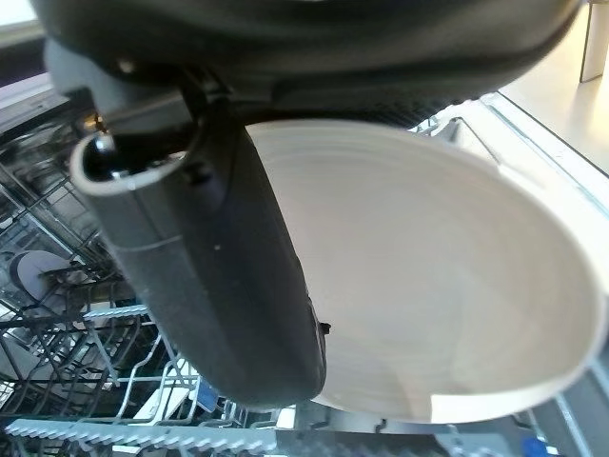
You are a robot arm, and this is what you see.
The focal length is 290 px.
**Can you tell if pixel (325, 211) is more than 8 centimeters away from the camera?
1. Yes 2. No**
1. Yes

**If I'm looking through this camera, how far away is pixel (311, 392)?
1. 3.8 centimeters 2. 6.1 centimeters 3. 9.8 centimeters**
3. 9.8 centimeters

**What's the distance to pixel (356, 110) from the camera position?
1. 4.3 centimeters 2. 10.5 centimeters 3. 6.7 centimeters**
3. 6.7 centimeters

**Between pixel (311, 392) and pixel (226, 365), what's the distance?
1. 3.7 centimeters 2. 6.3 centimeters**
1. 3.7 centimeters

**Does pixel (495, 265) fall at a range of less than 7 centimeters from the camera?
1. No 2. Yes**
1. No

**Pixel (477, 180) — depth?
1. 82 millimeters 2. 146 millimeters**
1. 82 millimeters

